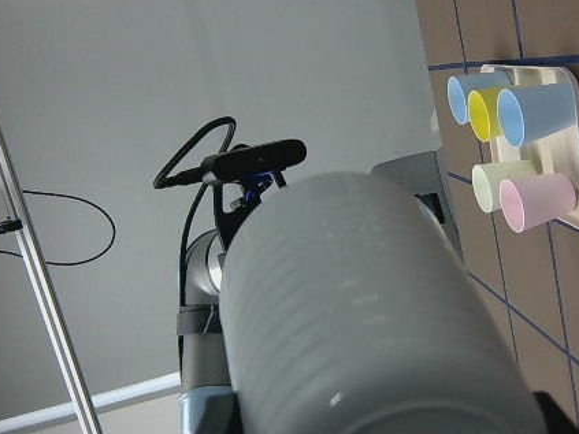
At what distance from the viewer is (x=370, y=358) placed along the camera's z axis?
0.366ft

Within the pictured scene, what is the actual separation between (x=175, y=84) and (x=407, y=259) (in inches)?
88.23

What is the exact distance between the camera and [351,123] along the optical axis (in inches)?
91.19

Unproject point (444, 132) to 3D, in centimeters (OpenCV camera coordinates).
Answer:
(33.3, -18.3, 133.8)

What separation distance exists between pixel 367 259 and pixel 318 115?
2211 mm

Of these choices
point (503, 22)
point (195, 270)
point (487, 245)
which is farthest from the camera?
point (487, 245)

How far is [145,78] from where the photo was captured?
2275 mm

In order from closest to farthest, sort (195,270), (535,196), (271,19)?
(195,270) < (535,196) < (271,19)

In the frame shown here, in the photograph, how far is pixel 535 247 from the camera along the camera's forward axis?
1.020 m

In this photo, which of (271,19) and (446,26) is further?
(271,19)

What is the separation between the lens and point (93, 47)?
2.250 m

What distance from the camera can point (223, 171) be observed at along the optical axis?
0.498 metres

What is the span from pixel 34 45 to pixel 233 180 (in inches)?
79.47

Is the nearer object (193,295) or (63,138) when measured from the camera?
(193,295)

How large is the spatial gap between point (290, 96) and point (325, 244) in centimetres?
219.7

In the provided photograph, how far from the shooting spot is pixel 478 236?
1299mm

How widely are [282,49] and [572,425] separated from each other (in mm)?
2219

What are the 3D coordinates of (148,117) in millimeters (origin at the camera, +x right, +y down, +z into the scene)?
(-505, -360, 2306)

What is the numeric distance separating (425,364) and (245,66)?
7.340 ft

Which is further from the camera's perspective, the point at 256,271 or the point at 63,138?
the point at 63,138

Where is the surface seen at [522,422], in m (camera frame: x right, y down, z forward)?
(0.042, 0.037, 0.114)

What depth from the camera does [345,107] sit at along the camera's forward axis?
2302 mm

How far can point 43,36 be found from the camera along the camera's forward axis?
2.240 m
